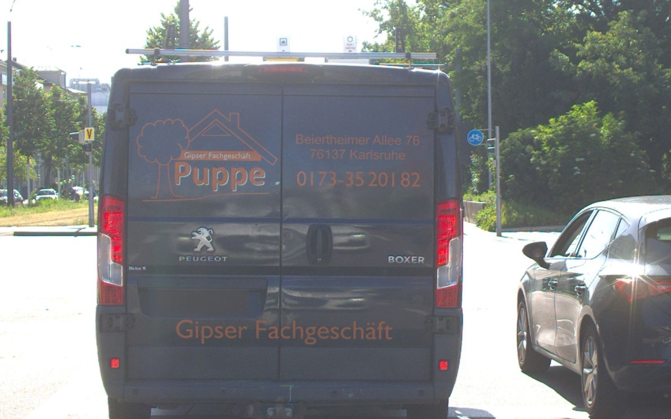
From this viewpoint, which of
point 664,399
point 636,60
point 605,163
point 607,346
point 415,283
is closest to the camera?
point 415,283

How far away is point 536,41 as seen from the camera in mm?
60812

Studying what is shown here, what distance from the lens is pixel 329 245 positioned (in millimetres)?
8200

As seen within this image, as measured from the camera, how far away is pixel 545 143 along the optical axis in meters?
54.3

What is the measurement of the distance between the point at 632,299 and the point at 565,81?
50.7 metres

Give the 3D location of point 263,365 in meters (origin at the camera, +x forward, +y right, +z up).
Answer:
(8.23, -0.39, -0.83)

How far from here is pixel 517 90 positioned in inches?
2354

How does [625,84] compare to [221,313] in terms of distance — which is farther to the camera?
[625,84]

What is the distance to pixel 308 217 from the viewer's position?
27.0 ft

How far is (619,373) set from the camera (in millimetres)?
9396

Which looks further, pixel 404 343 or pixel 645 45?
pixel 645 45

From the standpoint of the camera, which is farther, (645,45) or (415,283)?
(645,45)

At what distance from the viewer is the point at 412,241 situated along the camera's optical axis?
8225 millimetres

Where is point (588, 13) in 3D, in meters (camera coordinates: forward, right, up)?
(70.80, 11.63, 8.94)

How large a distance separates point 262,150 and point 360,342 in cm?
115

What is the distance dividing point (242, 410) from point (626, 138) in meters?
45.9

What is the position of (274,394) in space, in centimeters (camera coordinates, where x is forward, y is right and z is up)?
(819, -32, -98)

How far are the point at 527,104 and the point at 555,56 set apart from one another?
2.43 meters

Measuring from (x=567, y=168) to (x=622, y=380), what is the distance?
4365 centimetres

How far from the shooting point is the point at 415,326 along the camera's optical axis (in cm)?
822

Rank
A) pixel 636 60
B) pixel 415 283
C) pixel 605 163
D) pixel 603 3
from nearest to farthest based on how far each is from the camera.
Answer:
pixel 415 283 < pixel 605 163 < pixel 636 60 < pixel 603 3

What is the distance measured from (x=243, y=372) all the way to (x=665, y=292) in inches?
105

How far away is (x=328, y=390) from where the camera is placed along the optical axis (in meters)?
8.24
